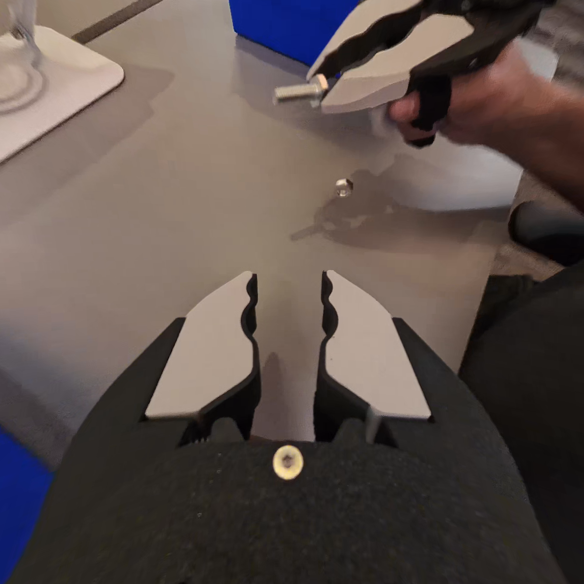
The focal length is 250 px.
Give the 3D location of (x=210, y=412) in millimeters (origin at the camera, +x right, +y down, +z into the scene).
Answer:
(-21, 31, 62)

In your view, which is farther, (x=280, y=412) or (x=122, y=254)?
(x=122, y=254)

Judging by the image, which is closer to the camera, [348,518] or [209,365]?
[348,518]

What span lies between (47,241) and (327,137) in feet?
1.037

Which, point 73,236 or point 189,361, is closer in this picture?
point 189,361

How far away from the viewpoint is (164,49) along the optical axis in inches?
13.21

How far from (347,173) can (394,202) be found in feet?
0.210

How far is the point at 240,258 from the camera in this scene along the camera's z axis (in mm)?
237

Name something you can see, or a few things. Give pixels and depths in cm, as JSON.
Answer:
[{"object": "bolt", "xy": [297, 91], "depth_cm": 16.5}, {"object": "small silver nut", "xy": [344, 187], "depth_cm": 24.7}]

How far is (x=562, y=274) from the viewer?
237mm

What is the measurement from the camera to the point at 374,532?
40mm

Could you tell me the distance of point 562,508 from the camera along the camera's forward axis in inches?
5.67

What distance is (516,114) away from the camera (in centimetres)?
20.3

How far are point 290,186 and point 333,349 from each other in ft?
0.776

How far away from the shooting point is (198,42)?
0.348 m

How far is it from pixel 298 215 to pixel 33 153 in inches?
11.30

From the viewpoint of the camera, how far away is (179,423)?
0.195 feet

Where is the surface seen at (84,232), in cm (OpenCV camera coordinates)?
(-19.6, -5.6, 23.1)
